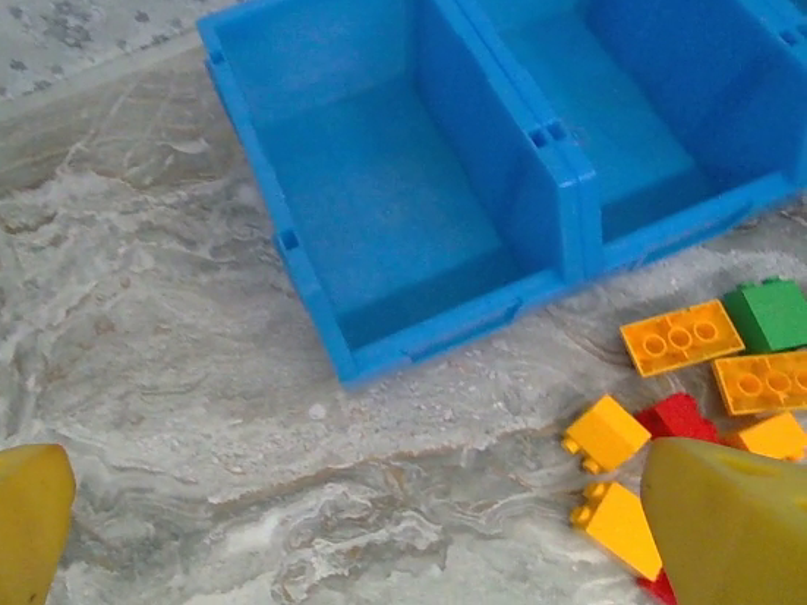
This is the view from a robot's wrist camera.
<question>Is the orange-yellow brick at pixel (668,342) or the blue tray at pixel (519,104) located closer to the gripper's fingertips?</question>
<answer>blue tray</answer>
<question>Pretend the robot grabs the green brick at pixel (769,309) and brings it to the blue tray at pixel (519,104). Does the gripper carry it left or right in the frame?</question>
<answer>left</answer>
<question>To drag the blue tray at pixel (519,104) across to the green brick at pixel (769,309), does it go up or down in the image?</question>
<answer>down</answer>
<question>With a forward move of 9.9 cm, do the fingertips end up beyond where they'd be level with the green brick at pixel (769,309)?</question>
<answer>No</answer>
